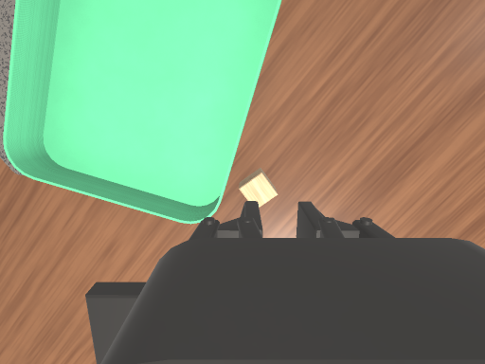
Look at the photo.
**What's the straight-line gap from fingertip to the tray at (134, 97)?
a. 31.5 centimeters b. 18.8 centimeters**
b.

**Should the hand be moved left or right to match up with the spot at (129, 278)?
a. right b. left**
b.

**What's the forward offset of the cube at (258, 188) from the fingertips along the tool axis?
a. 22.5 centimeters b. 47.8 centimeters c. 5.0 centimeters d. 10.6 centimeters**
d.

